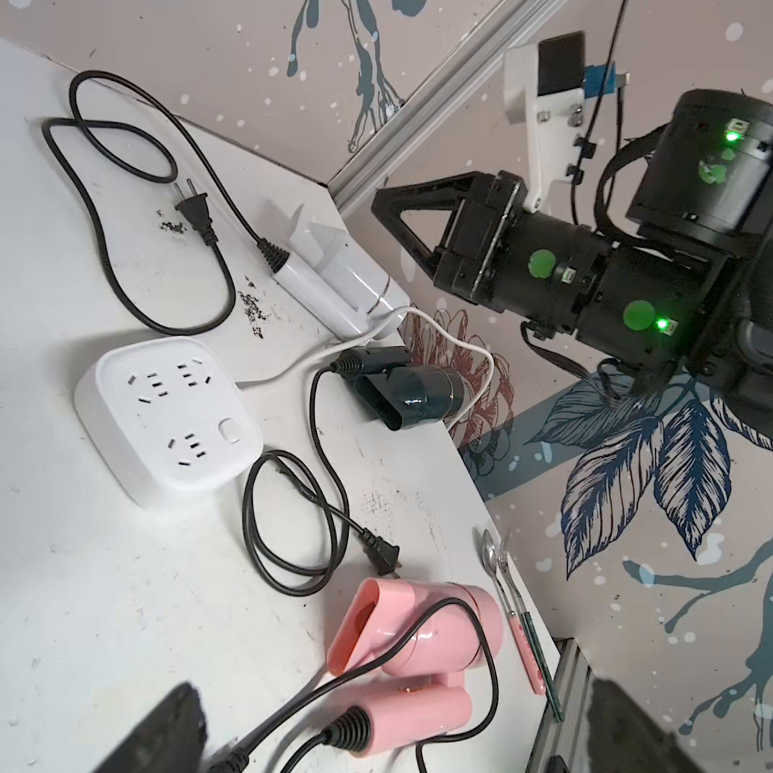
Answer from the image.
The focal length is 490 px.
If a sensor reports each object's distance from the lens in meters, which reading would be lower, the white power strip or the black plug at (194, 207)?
the white power strip
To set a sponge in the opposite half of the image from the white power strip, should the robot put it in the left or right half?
right
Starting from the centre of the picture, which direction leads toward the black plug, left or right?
left
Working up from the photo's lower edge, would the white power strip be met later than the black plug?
no
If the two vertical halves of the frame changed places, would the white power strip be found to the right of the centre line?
yes
